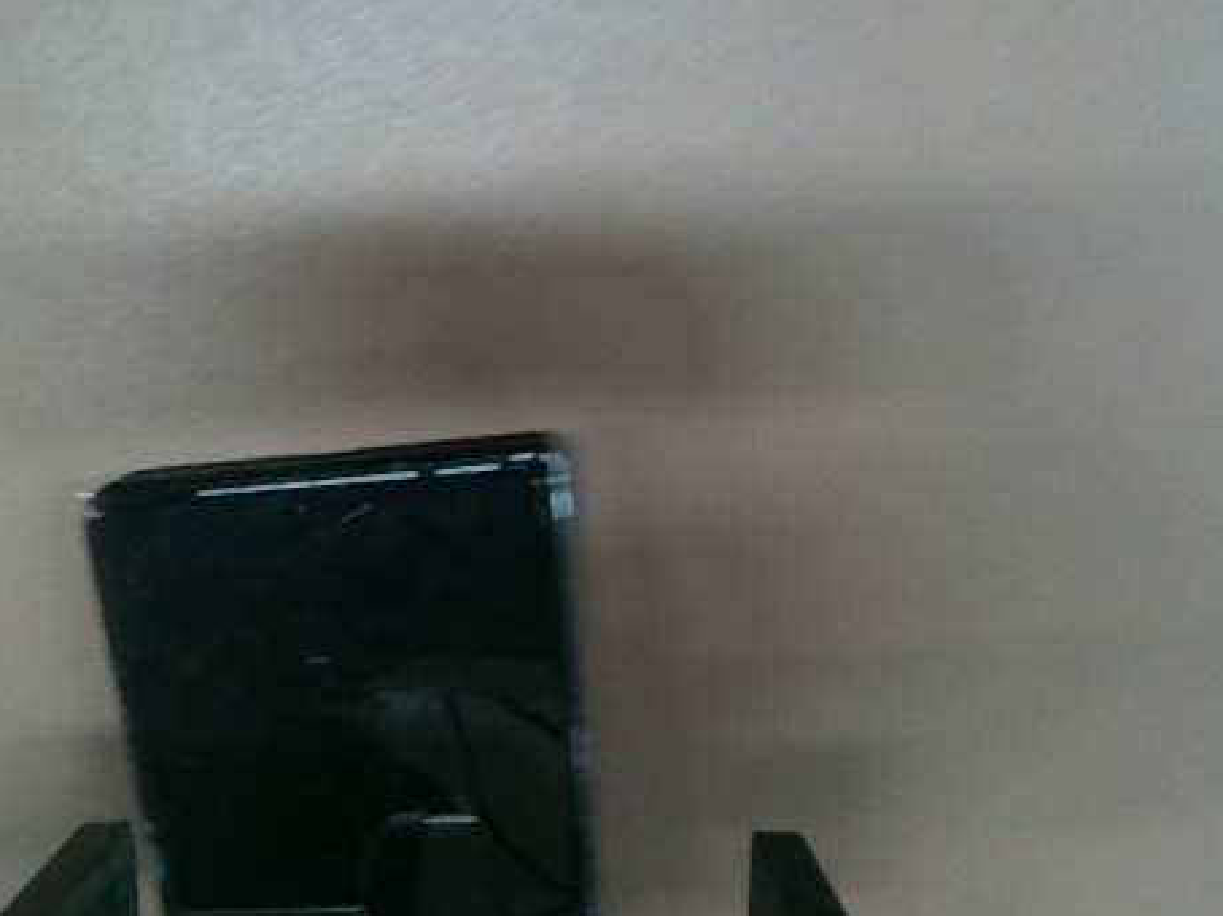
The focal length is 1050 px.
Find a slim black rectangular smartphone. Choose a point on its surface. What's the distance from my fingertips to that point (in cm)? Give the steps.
Where the fingertips would meet: pixel (452, 855), depth ≈ 16.4 cm
Slim black rectangular smartphone: pixel (343, 647), depth ≈ 15.8 cm
Forward = object depth − fingertip depth = 15.8 − 16.4 = -0.6 cm
Right of the fingertips ≈ -1.6 cm
Down from the fingertips ≈ -3.4 cm
Straight-line distance = √(forward² + right² + down²) = √((-0.6)² + (-1.6)² + (-3.4)²) = 3.8 cm
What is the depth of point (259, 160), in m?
0.150
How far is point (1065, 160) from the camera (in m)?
0.151
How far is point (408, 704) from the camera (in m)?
0.160
